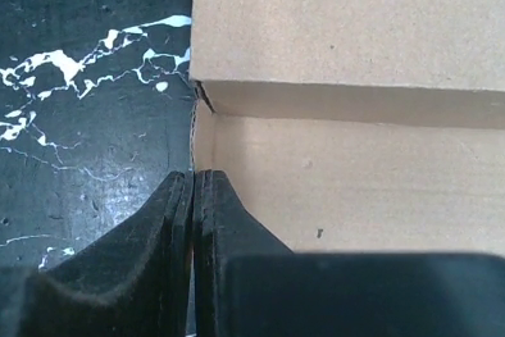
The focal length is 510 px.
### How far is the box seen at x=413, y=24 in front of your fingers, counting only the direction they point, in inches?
The remaining forward travel before the fingers are even with the box is 0.8 inches.

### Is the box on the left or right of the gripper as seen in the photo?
Relative to my fingers, the box is on my right.

